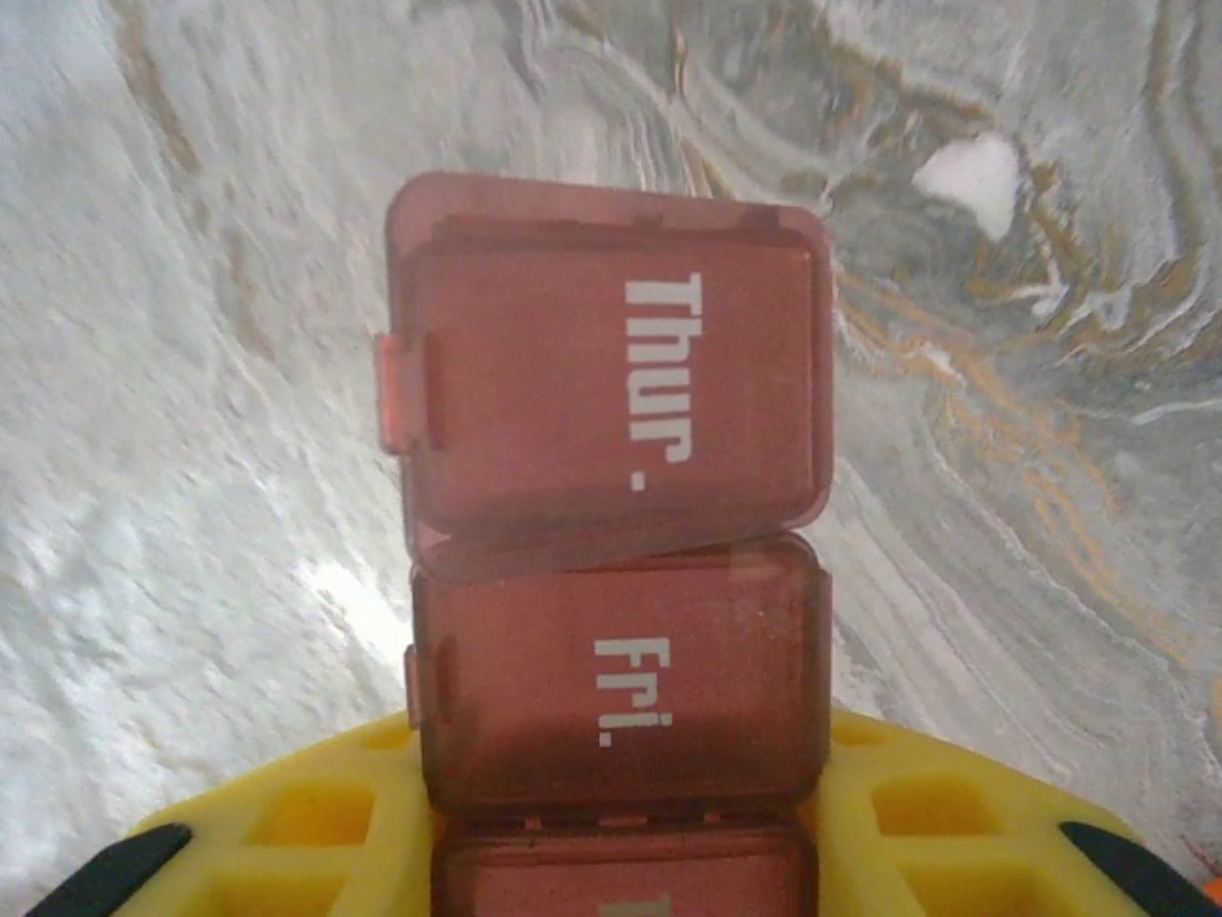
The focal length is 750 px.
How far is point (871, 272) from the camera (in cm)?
15.3
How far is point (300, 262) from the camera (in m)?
0.181
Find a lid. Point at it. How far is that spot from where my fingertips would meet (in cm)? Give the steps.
Where the fingertips would meet: pixel (622, 741), depth: about 9.3 cm
Lid: pixel (604, 362), depth: about 6.6 cm
Forward = object depth - fingertip depth = 6.6 - 9.3 = -2.7 cm
Right of the fingertips: about -0.2 cm
Down from the fingertips: about -4.4 cm
Straight-line distance = sqrt(forward^2 + right^2 + down^2) = sqrt((-2.7)^2 + (-0.2)^2 + (-4.4)^2) = 5.2 cm
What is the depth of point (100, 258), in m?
0.194
